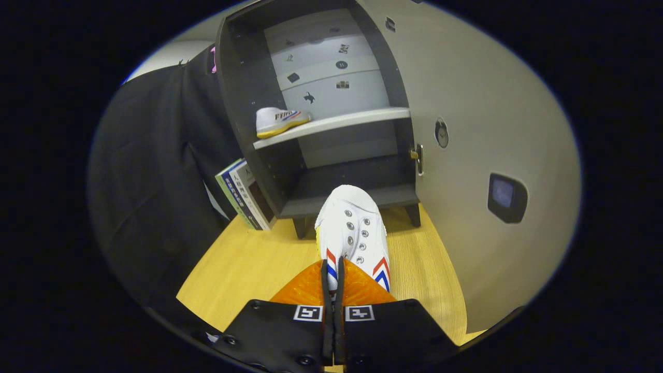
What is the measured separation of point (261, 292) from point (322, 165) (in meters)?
0.500

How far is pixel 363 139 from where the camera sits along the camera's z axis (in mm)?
535

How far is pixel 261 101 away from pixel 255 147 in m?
0.168

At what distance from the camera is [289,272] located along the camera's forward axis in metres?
0.349

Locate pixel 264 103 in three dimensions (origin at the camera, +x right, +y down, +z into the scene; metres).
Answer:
(-0.191, -0.276, 0.365)

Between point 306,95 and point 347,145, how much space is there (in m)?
0.247

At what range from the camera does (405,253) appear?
1.078 feet

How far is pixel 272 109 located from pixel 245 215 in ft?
1.271

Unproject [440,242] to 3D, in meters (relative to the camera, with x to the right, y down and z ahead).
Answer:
(0.239, 0.130, 0.321)

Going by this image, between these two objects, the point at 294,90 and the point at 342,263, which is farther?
the point at 294,90

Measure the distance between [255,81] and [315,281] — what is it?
50.6 cm

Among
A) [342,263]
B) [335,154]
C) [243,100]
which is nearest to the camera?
[342,263]

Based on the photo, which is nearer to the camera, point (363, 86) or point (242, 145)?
point (242, 145)

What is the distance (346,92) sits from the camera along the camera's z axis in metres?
0.451

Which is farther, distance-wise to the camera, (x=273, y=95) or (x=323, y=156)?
(x=323, y=156)

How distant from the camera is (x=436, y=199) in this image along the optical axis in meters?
0.249

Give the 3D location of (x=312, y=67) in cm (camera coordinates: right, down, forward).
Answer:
(-7.8, -46.9, 39.9)

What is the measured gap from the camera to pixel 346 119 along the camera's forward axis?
0.281 m

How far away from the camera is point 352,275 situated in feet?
0.363

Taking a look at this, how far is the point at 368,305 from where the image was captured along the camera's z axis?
0.220 feet

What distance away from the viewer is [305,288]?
0.309 ft

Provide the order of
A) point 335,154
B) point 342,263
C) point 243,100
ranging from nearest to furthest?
1. point 342,263
2. point 243,100
3. point 335,154

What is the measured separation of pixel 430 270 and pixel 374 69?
64.7 centimetres
